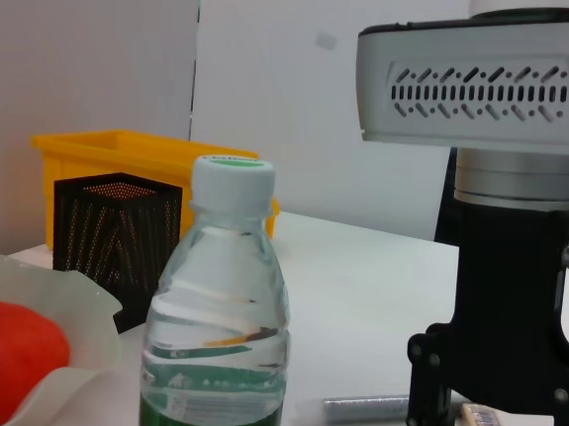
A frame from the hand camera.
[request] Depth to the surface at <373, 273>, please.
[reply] 68.2 cm
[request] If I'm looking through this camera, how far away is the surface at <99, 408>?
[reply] 37.1 cm
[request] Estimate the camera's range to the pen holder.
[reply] 44.6 cm
